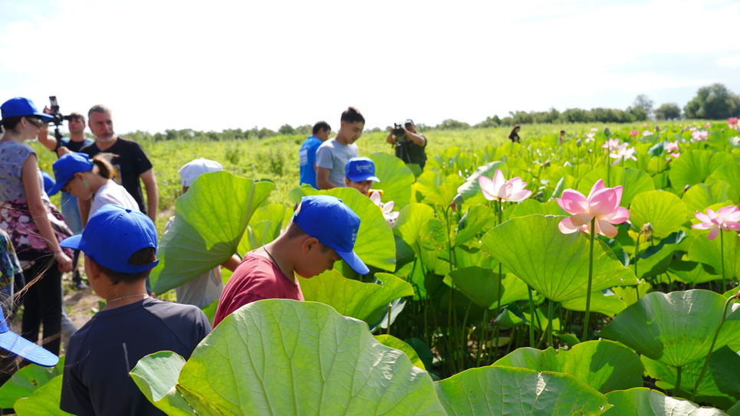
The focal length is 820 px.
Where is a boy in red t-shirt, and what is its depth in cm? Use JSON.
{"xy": [294, 256], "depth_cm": 234.7}
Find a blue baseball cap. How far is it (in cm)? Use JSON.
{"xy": [116, 237], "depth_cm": 203.8}
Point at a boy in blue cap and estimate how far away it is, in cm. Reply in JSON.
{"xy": [126, 345], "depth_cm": 193.9}
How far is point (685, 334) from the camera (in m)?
2.128
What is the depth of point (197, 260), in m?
2.819
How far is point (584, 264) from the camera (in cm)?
219.1
